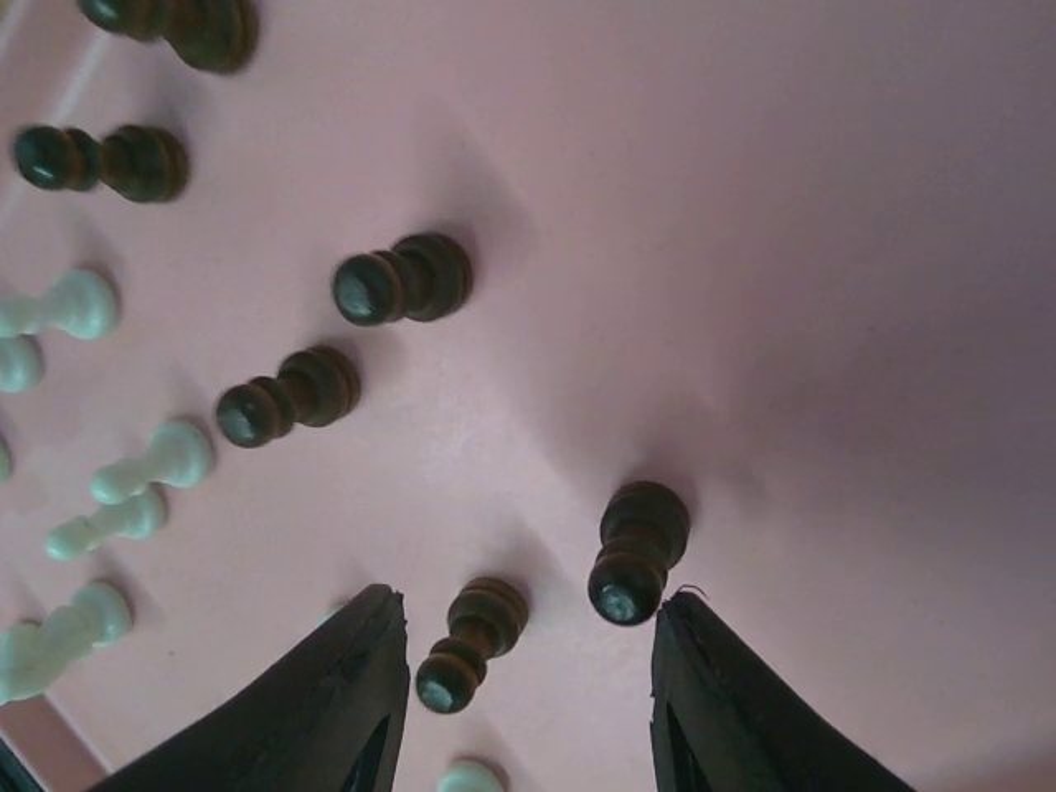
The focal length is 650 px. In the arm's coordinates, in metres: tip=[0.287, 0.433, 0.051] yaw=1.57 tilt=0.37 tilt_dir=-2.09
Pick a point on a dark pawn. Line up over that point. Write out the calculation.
Dark pawn: at (647, 518)
Going straight down, the gripper lands at: (588, 532)
Offset right in the picture ~ 0.012 m
Offset up in the picture ~ 0.008 m
Picture right, in the arm's axes = (cos(yaw), sin(yaw)) = (cos(1.57), sin(1.57)) = (0.001, 1.000)
Picture up, in the arm's axes = (-sin(yaw), cos(yaw)) = (-1.000, 0.001)
Move = offset right * picture right + offset up * picture up = 0.012 * (0.001, 1.000) + 0.008 * (-1.000, 0.001) = (-0.008, 0.012) m
Target = tip + move = (0.287, 0.433) + (-0.008, 0.012) = (0.279, 0.445) m
Distance to move = sqrt((-0.008)**2 + 0.012**2) = 0.014 m
Lined up already (within 0.02 m)? 0.014 < 0.02, so yes
